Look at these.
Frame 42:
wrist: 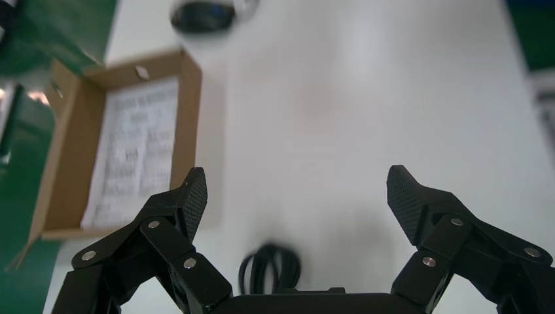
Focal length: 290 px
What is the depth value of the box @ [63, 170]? 0.371 metres
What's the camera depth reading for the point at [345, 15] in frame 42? 0.381 metres
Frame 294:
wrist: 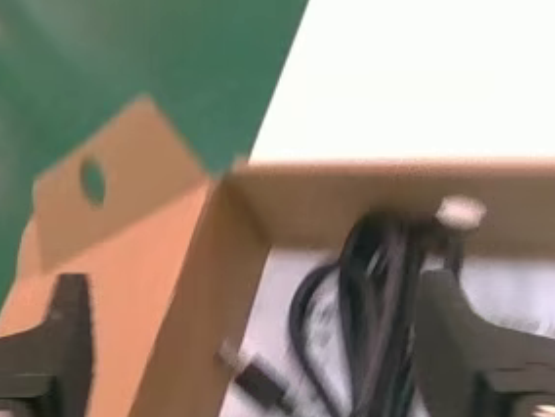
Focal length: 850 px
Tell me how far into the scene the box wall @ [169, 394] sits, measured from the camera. 0.298 metres
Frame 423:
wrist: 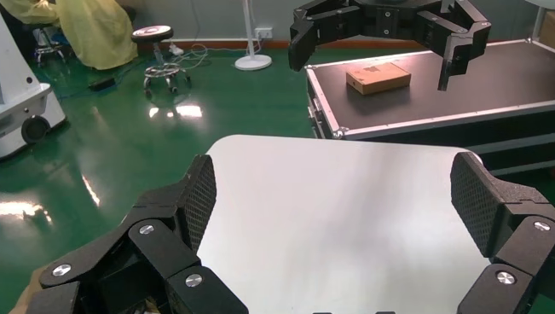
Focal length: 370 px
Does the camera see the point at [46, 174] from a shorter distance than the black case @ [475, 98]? no
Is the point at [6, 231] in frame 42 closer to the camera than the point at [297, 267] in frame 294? no
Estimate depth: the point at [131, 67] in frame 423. 3.400 metres
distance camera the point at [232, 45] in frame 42 0.416 metres
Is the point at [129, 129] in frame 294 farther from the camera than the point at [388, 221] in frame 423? no
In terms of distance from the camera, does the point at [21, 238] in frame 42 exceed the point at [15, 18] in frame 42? no
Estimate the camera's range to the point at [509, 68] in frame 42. 0.307 metres
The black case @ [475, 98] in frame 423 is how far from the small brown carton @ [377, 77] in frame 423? 0.404 metres
